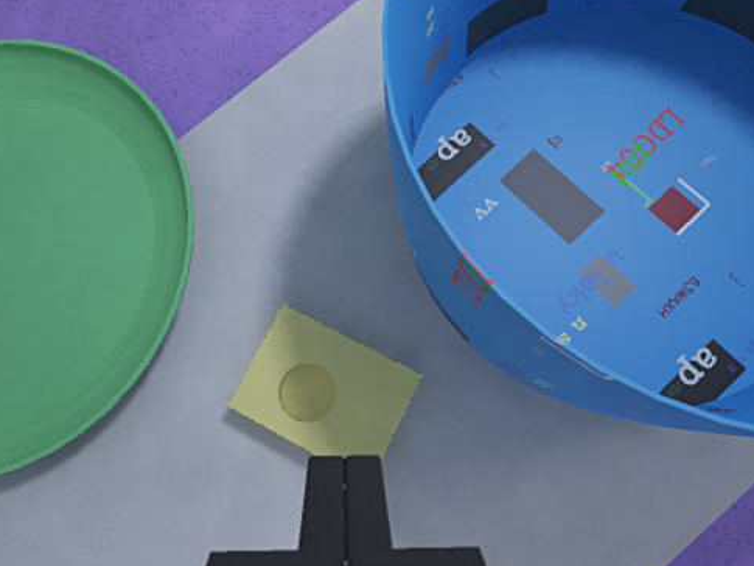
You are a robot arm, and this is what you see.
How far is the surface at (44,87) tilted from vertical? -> 69°
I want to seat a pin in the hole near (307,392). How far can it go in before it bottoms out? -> 0.7 cm
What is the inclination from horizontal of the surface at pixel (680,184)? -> 0°
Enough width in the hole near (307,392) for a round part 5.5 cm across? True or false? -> False
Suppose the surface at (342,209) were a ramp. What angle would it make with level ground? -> 0°
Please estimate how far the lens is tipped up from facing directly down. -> 13°
